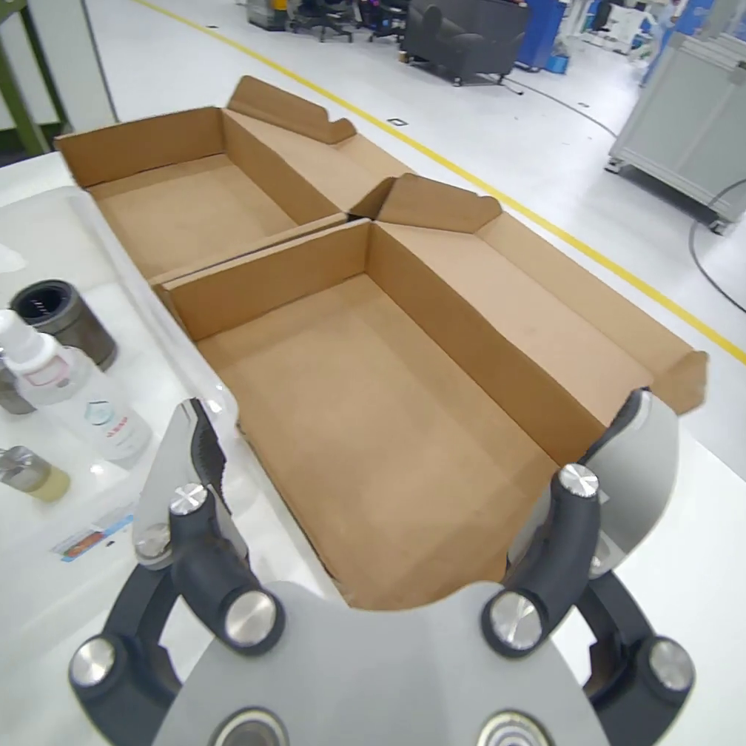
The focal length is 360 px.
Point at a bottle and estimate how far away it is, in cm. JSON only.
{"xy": [61, 381], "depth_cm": 19.6}
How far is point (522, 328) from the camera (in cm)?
33.9
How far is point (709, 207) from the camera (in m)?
2.332
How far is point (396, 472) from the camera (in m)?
0.296
